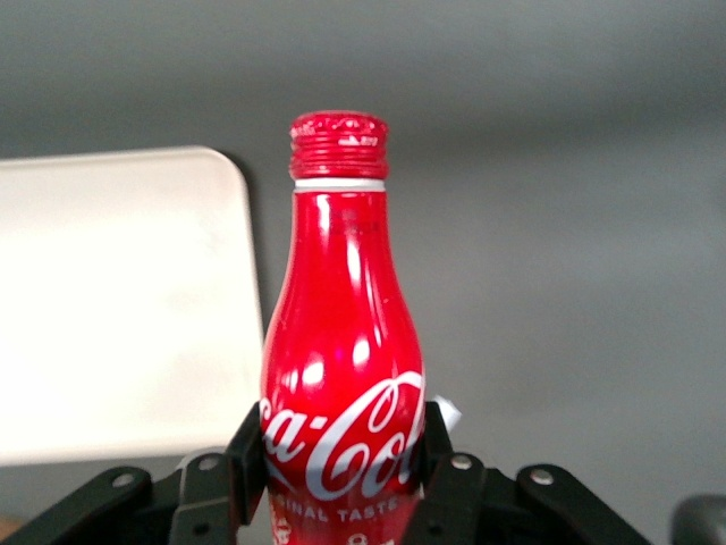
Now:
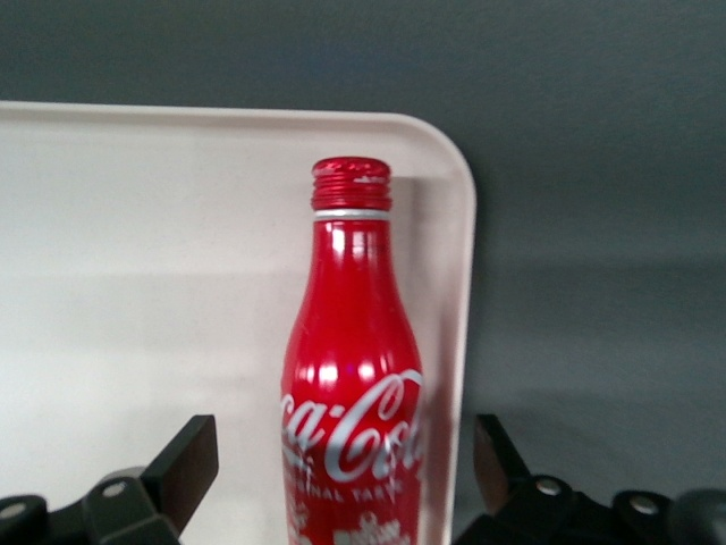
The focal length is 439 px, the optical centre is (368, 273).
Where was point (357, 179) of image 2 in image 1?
moved
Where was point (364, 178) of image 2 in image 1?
moved
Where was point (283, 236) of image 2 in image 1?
[157, 211]
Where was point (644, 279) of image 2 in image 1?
hidden
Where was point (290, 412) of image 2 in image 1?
moved
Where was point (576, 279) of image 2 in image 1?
hidden
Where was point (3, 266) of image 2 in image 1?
[11, 244]
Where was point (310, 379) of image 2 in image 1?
moved
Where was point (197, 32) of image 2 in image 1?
[93, 110]
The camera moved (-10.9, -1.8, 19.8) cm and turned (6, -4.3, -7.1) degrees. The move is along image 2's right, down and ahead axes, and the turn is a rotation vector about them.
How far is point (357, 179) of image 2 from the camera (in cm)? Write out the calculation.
In image 1: it moved, so can't triangulate
Estimated depth ≈ 14.3 cm
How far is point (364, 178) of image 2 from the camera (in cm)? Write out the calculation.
In image 1: it moved, so can't triangulate
Estimated depth ≈ 14.3 cm
